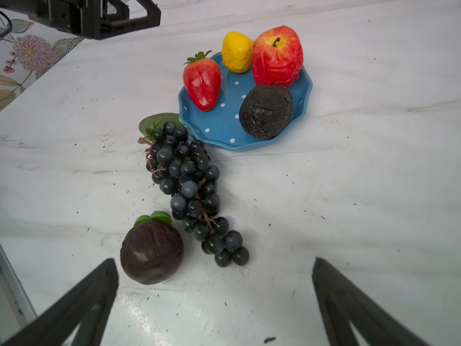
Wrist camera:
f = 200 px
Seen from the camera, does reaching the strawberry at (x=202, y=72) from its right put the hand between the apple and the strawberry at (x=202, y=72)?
yes
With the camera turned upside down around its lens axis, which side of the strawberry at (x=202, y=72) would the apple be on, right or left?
left
